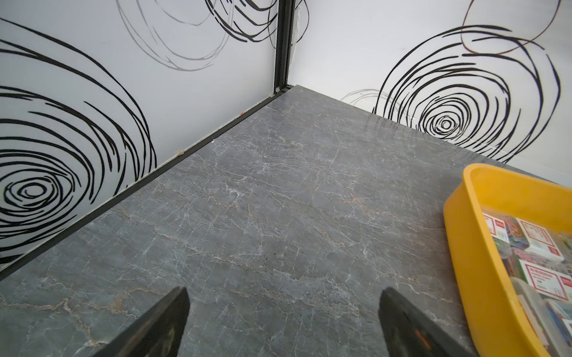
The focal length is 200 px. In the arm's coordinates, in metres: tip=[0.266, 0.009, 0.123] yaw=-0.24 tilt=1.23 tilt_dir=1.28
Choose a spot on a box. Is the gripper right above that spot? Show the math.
Box: pixel (464, 247)
Going straight down, the gripper lands at: (266, 336)
Error right in the image ≈ 0.218 m
Error up in the image ≈ 0.075 m
Image right, in the arm's axes = (cos(yaw), sin(yaw)) = (cos(-0.24), sin(-0.24)) = (0.971, -0.238)
Image up, in the arm's axes = (-sin(yaw), cos(yaw)) = (0.238, 0.971)
Move = error right × image right + error up × image up = 0.218 × (0.971, -0.238) + 0.075 × (0.238, 0.971) = (0.230, 0.021) m
Target = tip + move = (0.266, 0.009) + (0.230, 0.021) = (0.496, 0.030) m
Length of the move = √(0.230² + 0.021²) = 0.231 m
Lined up (within 0.02 m)? 0.231 ≥ 0.02, so no
